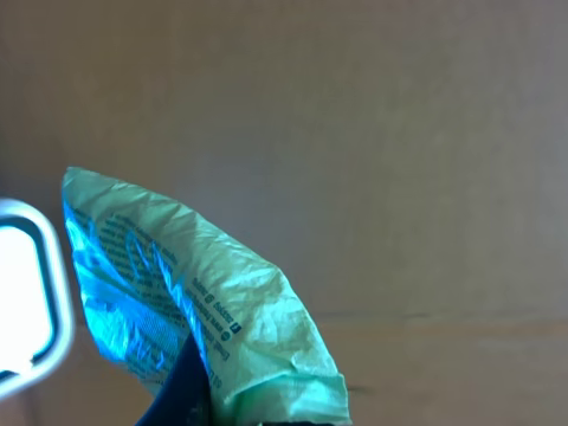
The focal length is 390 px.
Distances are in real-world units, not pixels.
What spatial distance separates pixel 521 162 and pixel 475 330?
83mm

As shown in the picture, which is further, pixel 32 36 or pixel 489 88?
pixel 32 36

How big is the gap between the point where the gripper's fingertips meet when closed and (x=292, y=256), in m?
0.118

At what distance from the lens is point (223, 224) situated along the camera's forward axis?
0.710 ft

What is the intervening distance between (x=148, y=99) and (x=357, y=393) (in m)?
0.203

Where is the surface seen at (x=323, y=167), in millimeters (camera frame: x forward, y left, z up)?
(202, -20, 24)

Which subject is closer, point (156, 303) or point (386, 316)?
point (156, 303)

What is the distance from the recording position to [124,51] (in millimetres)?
217

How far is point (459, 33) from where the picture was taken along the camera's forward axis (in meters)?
0.181

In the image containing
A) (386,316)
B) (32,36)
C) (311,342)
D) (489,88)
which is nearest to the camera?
(311,342)

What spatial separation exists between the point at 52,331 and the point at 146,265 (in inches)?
4.88

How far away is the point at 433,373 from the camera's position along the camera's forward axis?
0.671 feet

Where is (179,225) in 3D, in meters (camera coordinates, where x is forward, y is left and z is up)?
(0.091, 0.025, -0.003)

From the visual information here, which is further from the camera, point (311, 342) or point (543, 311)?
point (543, 311)

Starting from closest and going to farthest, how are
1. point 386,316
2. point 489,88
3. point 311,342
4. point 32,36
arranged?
point 311,342 → point 489,88 → point 386,316 → point 32,36

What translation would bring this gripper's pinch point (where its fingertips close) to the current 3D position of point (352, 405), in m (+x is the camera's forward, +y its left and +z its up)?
(0.120, -0.046, -0.071)

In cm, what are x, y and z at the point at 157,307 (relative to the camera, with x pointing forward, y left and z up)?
(9.4, 3.2, -2.4)

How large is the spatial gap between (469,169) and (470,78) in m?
0.042

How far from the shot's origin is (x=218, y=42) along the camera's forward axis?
20.5 cm

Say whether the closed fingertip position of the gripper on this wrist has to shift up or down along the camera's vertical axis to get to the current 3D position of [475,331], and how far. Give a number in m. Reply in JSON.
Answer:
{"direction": "down", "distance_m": 0.024}

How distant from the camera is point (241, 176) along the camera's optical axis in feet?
0.695

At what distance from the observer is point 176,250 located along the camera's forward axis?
86 millimetres

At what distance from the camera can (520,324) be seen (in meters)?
0.194

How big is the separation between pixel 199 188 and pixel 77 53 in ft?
0.376

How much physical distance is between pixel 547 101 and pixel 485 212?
54 millimetres

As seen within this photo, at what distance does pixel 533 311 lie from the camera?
19.2 centimetres

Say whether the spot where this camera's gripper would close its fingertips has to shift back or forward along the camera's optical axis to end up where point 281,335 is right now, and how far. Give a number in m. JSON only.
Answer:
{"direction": "back", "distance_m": 0.019}
